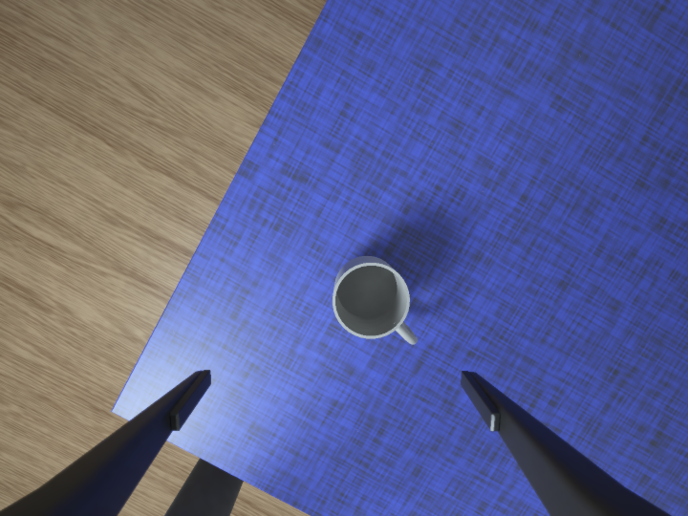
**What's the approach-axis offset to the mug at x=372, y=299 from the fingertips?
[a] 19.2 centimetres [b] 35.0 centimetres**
[b] 35.0 centimetres

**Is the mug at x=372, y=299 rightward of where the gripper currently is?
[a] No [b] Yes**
[b] Yes

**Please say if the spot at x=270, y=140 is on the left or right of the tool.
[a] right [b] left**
[b] left

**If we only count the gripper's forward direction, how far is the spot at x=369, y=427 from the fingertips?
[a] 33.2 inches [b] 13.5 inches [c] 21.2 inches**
[b] 13.5 inches

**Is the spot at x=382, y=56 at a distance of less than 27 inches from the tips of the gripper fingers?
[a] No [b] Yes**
[b] Yes

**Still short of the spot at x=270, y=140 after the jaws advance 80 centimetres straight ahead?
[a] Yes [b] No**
[b] No

